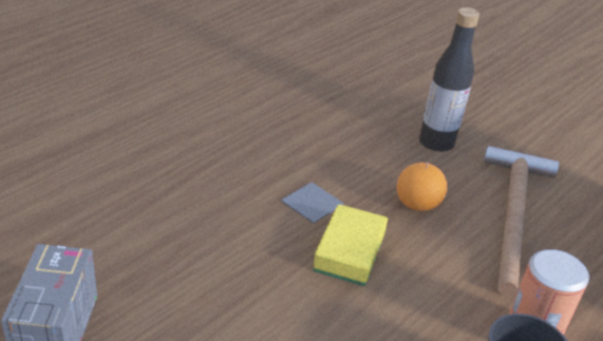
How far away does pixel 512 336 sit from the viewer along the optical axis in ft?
2.86

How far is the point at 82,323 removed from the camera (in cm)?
88.4

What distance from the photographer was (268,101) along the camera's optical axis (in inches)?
52.69

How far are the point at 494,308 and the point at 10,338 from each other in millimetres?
594

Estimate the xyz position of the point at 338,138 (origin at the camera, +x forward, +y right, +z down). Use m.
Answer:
(1.266, 0.060, -0.052)

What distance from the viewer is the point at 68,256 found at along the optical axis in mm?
881

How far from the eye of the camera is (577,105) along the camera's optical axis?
141.8cm

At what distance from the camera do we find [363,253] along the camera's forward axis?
1.00 meters

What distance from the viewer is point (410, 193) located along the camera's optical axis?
1.10m

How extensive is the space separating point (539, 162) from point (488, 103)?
209 millimetres

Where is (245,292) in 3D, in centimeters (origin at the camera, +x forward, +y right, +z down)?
(97.1, -7.2, 15.7)

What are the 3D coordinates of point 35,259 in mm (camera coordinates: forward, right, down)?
(872, -310, 103)

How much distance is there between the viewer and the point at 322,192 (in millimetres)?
1144

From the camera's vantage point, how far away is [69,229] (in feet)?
3.39
